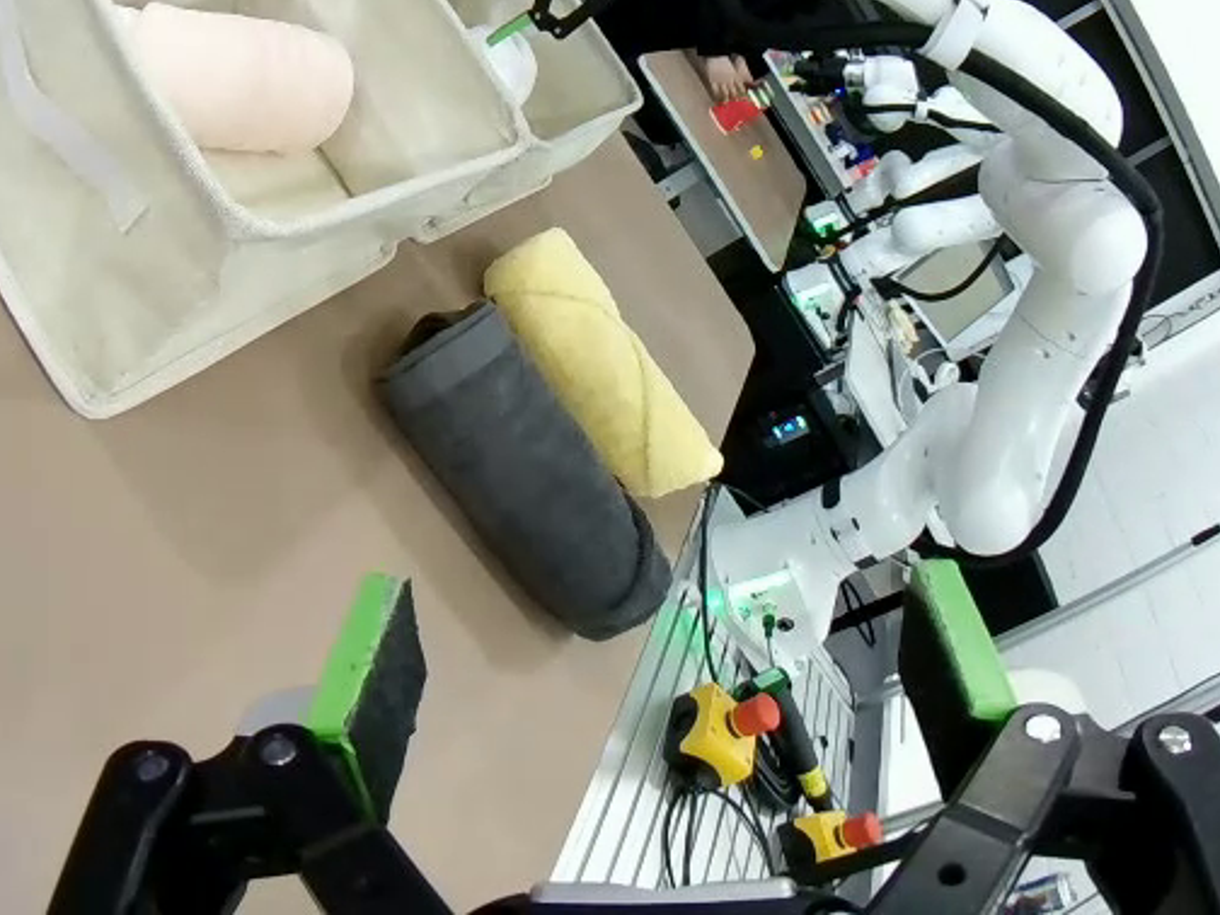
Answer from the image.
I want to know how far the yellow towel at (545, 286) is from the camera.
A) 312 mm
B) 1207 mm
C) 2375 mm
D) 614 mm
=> D) 614 mm
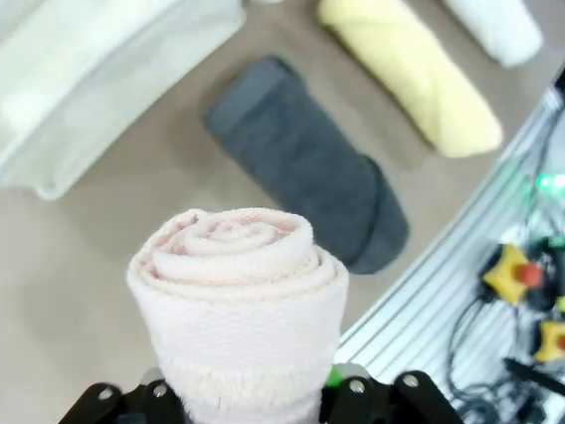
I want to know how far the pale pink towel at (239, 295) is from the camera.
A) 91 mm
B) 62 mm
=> A) 91 mm
